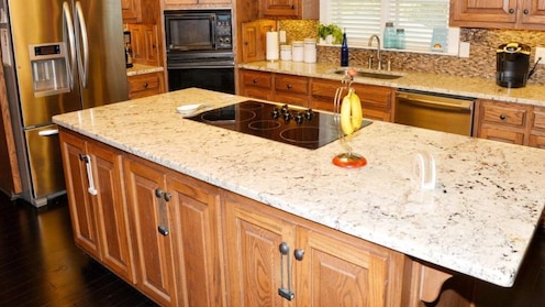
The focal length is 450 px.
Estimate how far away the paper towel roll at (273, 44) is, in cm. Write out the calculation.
Edge pixels: (272, 30), (272, 61)
Real span ≈ 31.9 cm
Span in pixels = 61 − 30 = 31 px
Depth = focal length × real span / span in pixels = 450 × 31.9 / 31 = 463.1 cm
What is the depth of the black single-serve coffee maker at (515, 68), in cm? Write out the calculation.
Edge pixels: (513, 42), (513, 88)
Real span ≈ 33.7 cm
Span in pixels = 88 − 42 = 46 px
Depth = focal length × real span / span in pixels = 450 × 33.7 / 46 = 329.7 cm
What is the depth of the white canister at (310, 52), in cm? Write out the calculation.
Edge pixels: (310, 38), (310, 63)
Real span ≈ 25.1 cm
Span in pixels = 63 − 38 = 25 px
Depth = focal length × real span / span in pixels = 450 × 25.1 / 25 = 451.8 cm
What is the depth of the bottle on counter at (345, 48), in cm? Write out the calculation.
Edge pixels: (344, 32), (344, 67)
Real span ≈ 34.1 cm
Span in pixels = 67 − 32 = 35 px
Depth = focal length × real span / span in pixels = 450 × 34.1 / 35 = 438.4 cm
